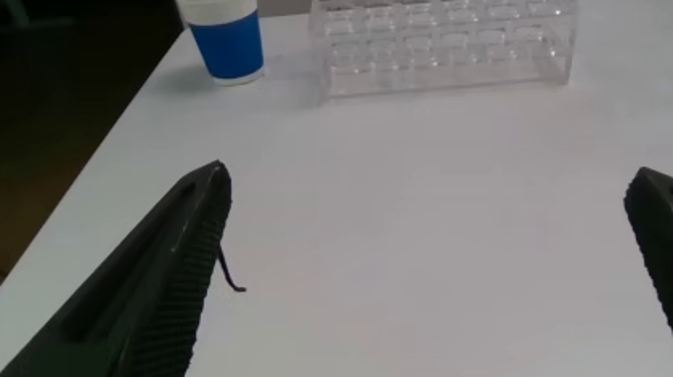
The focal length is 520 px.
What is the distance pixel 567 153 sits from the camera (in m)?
0.391

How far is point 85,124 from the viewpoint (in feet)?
6.940

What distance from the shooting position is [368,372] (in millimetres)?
273

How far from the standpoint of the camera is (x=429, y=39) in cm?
46.8

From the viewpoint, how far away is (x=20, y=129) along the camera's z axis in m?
2.161

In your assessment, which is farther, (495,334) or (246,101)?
(246,101)

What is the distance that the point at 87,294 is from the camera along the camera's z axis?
0.081 meters

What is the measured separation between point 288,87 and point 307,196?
17.9 cm

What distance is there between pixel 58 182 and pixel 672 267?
2006 millimetres

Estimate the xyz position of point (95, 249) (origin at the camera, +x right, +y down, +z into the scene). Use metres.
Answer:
(-0.169, 0.043, 0.380)

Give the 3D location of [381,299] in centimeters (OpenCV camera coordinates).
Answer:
(2.8, 6.6, 30.9)

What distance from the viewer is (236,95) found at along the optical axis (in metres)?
0.534

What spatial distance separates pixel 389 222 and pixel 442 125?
4.98 inches

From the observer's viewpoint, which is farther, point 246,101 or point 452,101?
point 246,101

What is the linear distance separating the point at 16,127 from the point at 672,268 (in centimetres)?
247.2

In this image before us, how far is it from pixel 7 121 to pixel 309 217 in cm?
228.9

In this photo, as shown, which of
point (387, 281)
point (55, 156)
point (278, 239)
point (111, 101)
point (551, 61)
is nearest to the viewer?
point (387, 281)

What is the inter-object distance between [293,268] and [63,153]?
1909 mm

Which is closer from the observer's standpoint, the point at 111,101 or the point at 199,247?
the point at 199,247

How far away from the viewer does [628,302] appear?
28.1cm

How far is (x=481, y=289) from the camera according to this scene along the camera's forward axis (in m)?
0.303

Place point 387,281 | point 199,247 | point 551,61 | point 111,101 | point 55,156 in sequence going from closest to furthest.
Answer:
1. point 199,247
2. point 387,281
3. point 551,61
4. point 55,156
5. point 111,101

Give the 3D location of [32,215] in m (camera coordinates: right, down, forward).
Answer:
(-0.950, 0.087, 1.706)
